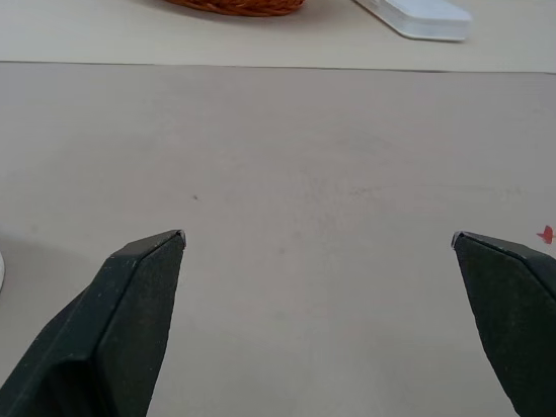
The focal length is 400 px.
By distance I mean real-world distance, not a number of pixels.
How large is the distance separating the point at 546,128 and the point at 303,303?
268 millimetres

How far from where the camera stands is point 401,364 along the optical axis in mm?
133

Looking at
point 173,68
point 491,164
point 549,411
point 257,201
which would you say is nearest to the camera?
point 549,411

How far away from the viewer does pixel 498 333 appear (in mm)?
81

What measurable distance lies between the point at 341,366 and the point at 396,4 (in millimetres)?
461

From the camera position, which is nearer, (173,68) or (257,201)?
(257,201)

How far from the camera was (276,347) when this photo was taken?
135 mm

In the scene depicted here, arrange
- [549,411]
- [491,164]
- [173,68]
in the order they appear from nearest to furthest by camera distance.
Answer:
[549,411], [491,164], [173,68]

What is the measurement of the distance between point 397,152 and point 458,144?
5.0 centimetres

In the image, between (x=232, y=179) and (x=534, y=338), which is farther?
(x=232, y=179)

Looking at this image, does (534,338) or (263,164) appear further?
(263,164)

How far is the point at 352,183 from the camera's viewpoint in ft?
0.713

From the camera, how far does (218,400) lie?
0.388 feet

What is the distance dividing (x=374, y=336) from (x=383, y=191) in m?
0.093

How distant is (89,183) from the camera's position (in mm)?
192

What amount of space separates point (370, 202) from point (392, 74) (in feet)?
0.651

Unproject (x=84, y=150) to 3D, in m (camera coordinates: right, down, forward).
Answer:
(-0.102, -0.031, 0.213)

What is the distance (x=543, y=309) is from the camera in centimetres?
6.8

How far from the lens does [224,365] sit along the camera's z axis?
12.7 cm

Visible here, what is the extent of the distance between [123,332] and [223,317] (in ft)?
0.260

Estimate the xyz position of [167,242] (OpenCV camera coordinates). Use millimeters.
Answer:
(-25, 8, 90)

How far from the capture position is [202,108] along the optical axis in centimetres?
26.5

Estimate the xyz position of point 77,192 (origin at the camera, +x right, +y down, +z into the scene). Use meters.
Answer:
(-0.092, -0.007, 0.186)
